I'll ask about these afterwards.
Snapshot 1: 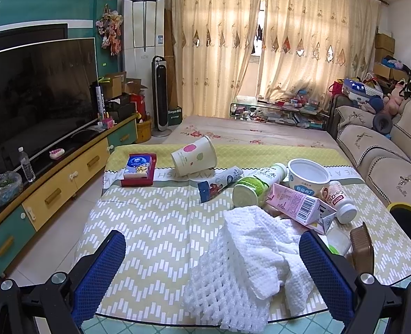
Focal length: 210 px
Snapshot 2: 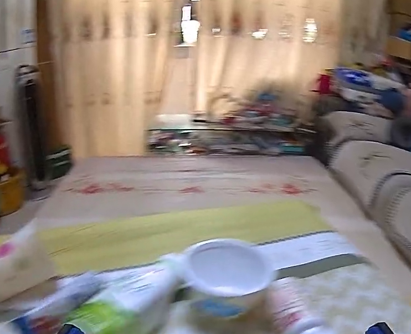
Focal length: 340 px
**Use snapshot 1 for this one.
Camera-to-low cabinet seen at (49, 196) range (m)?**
1.14 m.

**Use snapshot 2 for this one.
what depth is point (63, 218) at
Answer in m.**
1.63 m.

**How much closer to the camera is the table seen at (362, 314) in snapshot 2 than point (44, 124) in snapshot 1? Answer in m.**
0.97 m.

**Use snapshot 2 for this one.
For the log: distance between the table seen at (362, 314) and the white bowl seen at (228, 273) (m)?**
0.16 m.

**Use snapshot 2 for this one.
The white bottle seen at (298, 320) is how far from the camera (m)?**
0.27 m.

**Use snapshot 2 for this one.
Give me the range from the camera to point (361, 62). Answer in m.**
2.71 m.

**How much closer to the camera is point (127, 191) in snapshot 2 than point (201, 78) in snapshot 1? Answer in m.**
0.80 m.

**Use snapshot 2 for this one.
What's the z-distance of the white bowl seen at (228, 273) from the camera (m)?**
0.35 m.

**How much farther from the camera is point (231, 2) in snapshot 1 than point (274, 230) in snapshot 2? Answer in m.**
1.69 m.

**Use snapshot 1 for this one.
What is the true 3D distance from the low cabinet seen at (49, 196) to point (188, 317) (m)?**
1.40 m.

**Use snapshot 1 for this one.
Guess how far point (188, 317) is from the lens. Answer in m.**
0.20 m.

